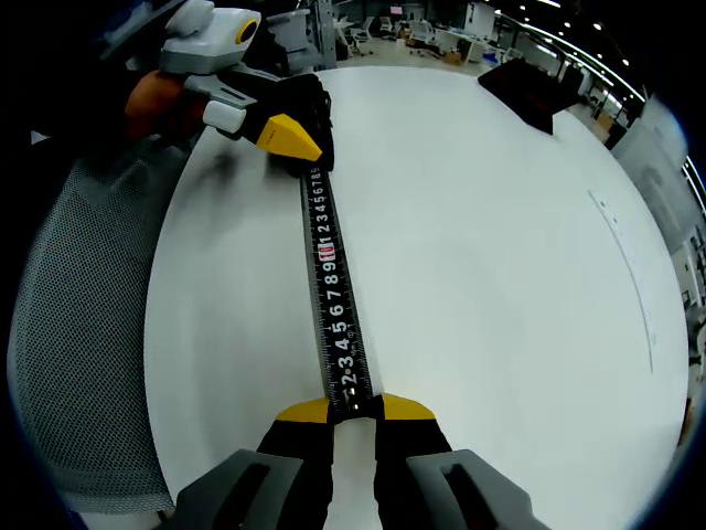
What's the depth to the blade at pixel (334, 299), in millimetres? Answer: 127 millimetres.
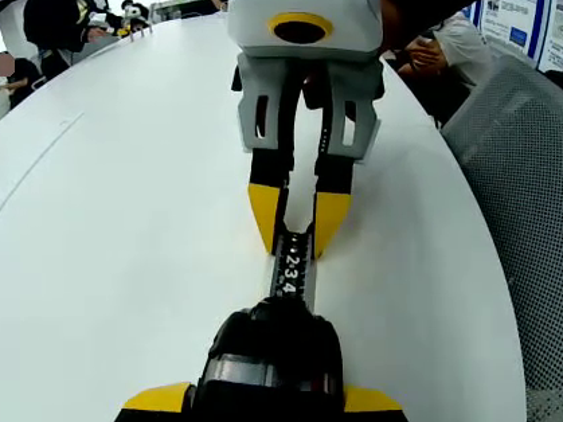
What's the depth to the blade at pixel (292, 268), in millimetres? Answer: 185 millimetres.
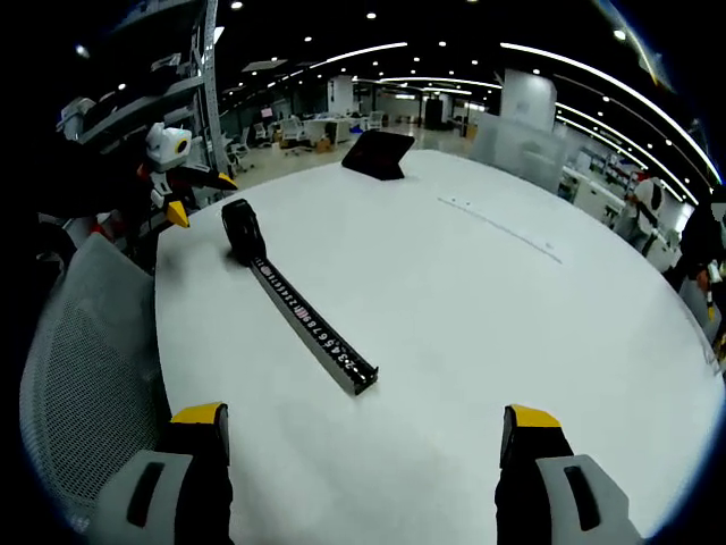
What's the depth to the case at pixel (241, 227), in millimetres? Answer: 304 millimetres.
